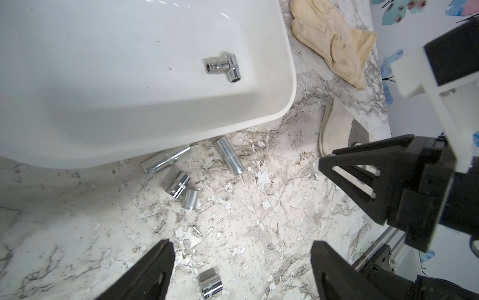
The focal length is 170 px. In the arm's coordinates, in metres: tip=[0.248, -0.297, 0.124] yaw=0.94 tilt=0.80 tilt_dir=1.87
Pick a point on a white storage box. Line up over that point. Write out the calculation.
White storage box: pixel (156, 125)
Spot straight below the gripper: (189, 213)
Gap right in the image ≈ -0.041 m
Gap up in the image ≈ 0.088 m
Image right, in the arm's axes = (cos(yaw), sin(yaw)) = (cos(0.94), sin(0.94)) = (0.590, 0.808)
Image up, in the arm's axes = (-sin(yaw), cos(yaw)) = (-0.808, 0.590)
Move = gap right × image right + gap up × image up = -0.041 × (0.590, 0.808) + 0.088 × (-0.808, 0.590) = (-0.095, 0.019) m
Target = tip + move = (0.248, -0.297) + (-0.095, 0.019) = (0.153, -0.278) m
Length of the move = √((-0.095)² + 0.019²) = 0.097 m
Lined up before the move (within 0.02 m)? 0.097 ≥ 0.02, so no
